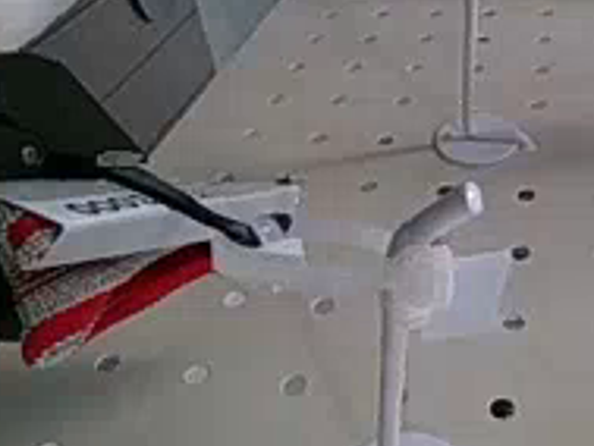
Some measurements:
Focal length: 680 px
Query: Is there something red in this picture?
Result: Yes, there is.
Query: What's the distance to the bare peg at 407,290 from the camera position?
Result: Approximately 0.099 metres.
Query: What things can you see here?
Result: I can see a pale board with holes, two light-coloured pegs, a clear plastic piece, dark and white gripper parts, and something red and grey.
Query: Report the depth value at pixel 77,375.
Result: It's 0.213 metres away.
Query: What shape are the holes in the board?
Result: The holes in the board are round.
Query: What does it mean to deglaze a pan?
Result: Adding liquid to loosen browned bits.
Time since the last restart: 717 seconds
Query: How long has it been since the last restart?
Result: It has been 717 seconds since the last restart.
